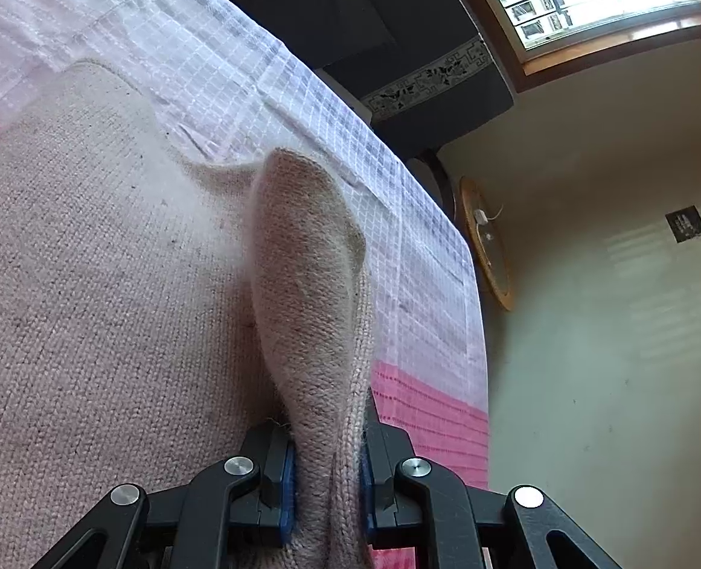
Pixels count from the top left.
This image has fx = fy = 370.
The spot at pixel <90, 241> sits 15 cm from the camera.
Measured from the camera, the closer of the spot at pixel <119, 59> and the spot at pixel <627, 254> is the spot at pixel <119, 59>.
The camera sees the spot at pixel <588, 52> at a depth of 108 cm.
